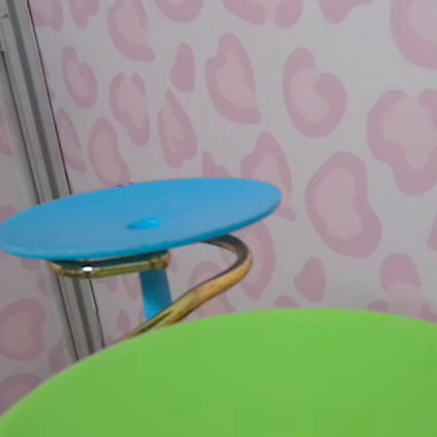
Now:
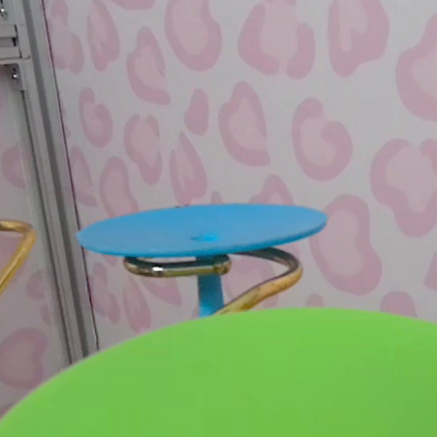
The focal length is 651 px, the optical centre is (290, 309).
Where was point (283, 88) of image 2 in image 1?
[271, 38]
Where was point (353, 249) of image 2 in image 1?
[350, 210]
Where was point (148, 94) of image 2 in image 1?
[132, 51]
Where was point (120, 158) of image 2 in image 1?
[107, 120]
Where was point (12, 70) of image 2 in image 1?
out of view
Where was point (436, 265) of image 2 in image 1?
out of view
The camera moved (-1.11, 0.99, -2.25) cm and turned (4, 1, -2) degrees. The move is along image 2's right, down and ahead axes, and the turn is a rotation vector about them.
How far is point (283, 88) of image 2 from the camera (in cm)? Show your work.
In image 1: (271, 38)
Lens distortion: small, but non-square pixels can throw off triangulation
Estimated depth ~ 50.1 cm
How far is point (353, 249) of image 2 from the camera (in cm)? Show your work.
In image 1: (350, 210)
Lens distortion: small, but non-square pixels can throw off triangulation
Estimated depth ~ 49.7 cm
